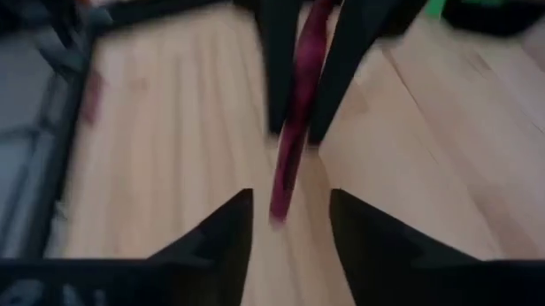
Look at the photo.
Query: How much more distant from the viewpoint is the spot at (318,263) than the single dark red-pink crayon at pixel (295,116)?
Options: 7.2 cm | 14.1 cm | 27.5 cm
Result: 14.1 cm
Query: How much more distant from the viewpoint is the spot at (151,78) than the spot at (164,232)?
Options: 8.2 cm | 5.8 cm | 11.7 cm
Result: 11.7 cm
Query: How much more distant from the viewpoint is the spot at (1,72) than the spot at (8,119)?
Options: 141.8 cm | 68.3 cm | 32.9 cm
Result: 32.9 cm
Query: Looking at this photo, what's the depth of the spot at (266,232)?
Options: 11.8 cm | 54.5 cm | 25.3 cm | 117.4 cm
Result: 25.3 cm
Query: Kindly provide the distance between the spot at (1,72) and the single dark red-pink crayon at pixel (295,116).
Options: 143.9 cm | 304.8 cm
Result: 304.8 cm
